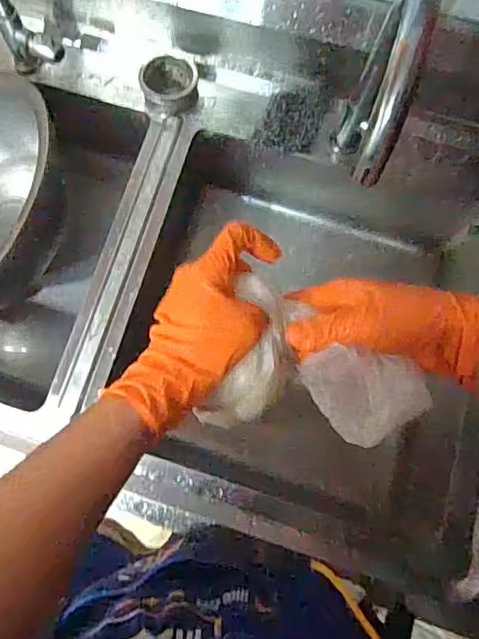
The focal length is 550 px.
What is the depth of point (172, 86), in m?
0.695
